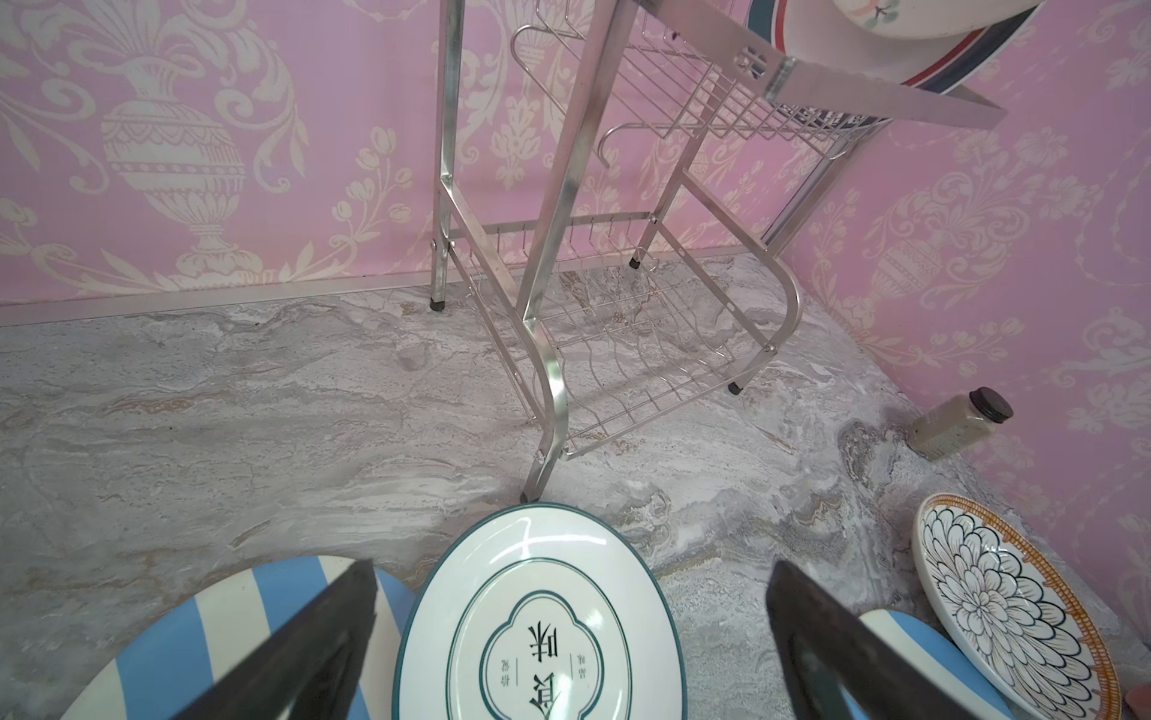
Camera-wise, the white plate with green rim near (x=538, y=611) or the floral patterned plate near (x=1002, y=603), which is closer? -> The white plate with green rim
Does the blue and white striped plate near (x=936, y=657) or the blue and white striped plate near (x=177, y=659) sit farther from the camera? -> The blue and white striped plate near (x=936, y=657)
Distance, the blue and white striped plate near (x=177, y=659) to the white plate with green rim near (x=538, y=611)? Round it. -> Roughly 22 centimetres
